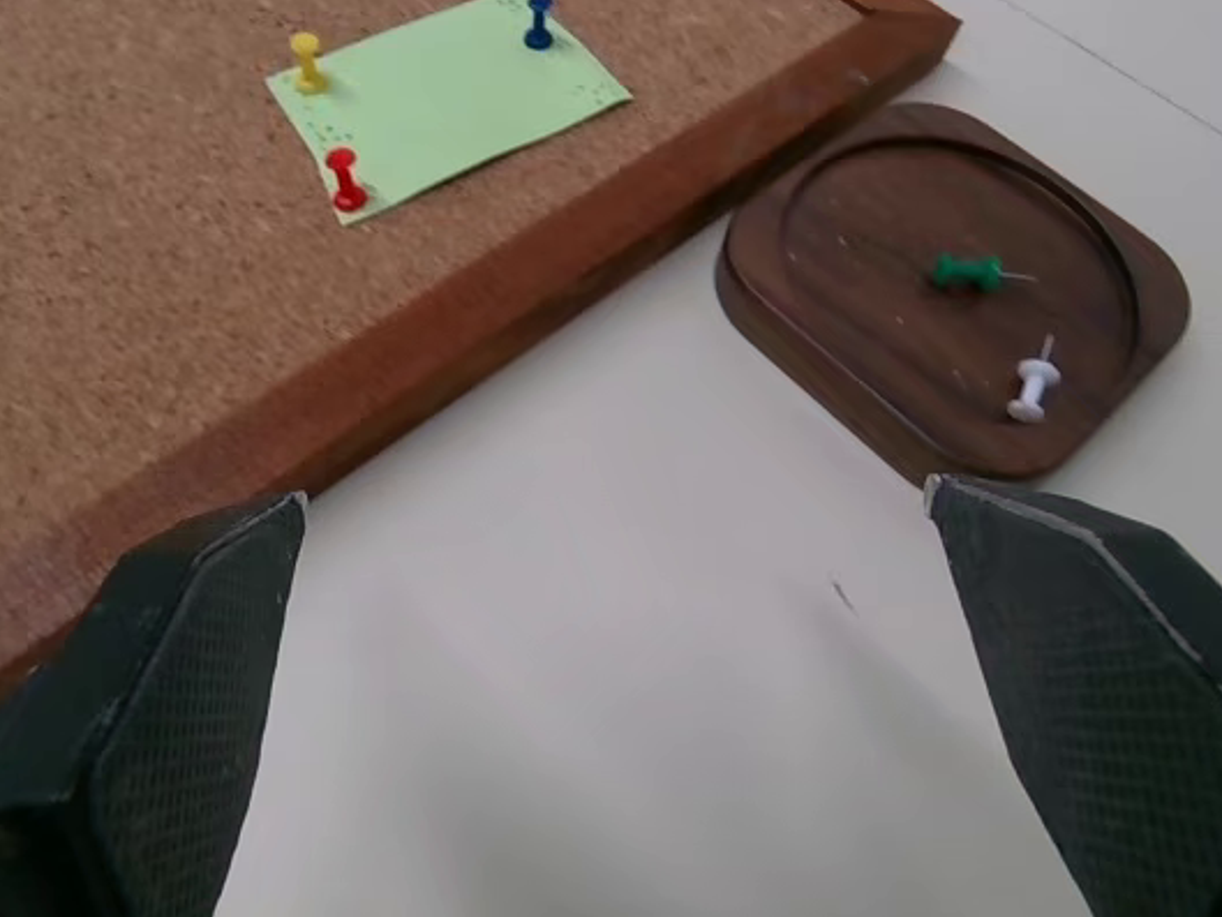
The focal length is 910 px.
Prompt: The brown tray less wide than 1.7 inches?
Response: nope

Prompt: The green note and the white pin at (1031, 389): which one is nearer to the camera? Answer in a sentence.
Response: For the green note versus the white pin at (1031, 389), closer to the camera is the white pin.

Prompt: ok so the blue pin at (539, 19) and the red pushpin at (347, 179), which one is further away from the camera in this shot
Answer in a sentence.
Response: Measured from the camera, the farther of the blue pin at (539, 19) and the red pushpin at (347, 179) is the blue pin.

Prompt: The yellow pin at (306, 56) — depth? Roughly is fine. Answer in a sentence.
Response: The distance from the camera to the yellow pin at (306, 56) is 8 inches.

